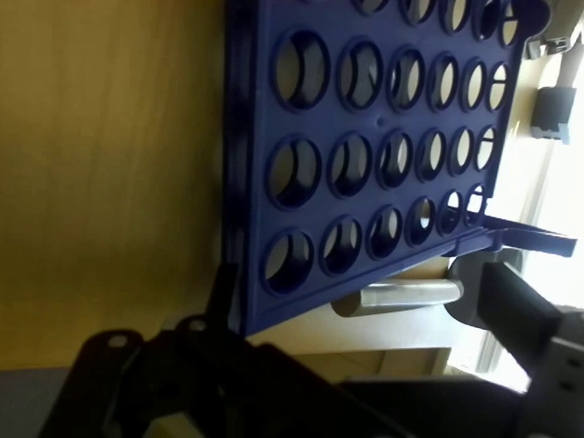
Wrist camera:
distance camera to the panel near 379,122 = 19.5 centimeters.
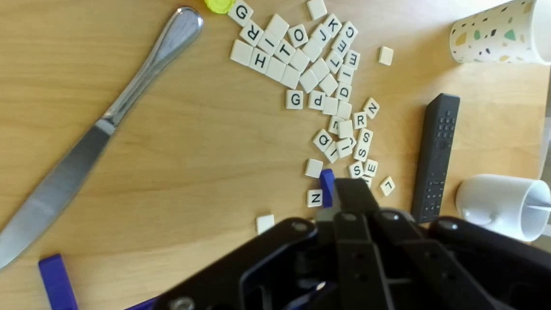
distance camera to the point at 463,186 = 51.6 centimeters.
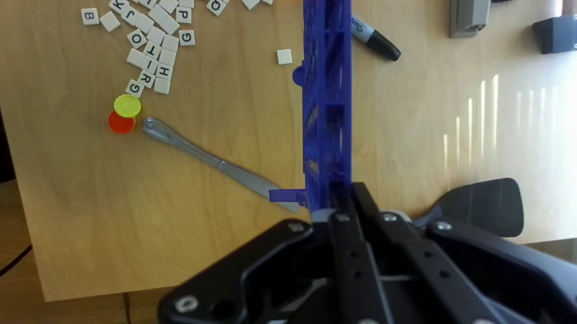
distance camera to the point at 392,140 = 50.3 centimeters.
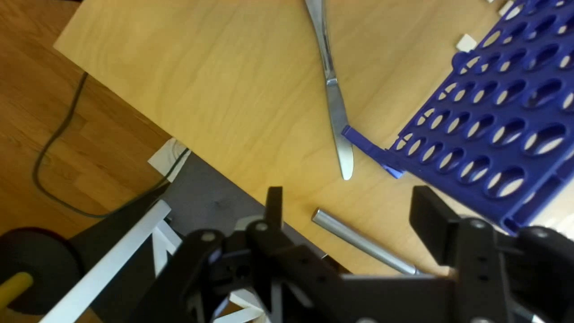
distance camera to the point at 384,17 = 40.1 centimeters.
